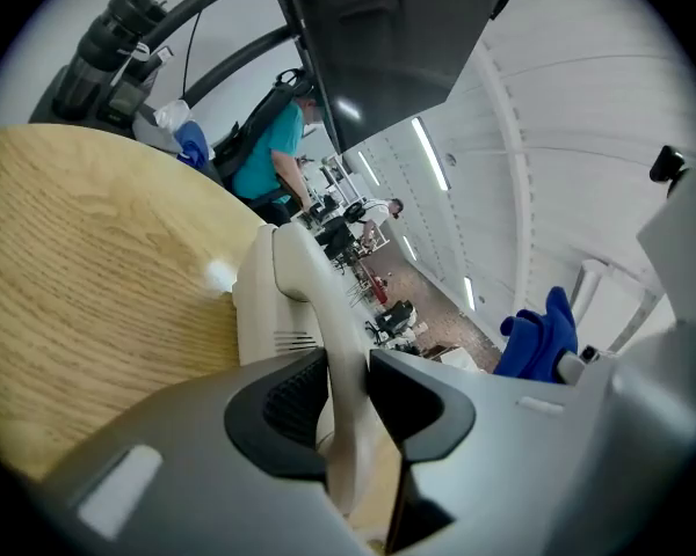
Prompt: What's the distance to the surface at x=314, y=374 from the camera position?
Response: 85 millimetres

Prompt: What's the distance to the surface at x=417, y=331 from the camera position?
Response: 4680 millimetres

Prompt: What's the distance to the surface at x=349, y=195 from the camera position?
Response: 4912 millimetres

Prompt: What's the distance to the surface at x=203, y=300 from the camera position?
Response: 109 millimetres

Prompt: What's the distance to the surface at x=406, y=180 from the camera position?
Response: 3963 millimetres

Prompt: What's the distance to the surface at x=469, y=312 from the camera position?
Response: 4373 millimetres

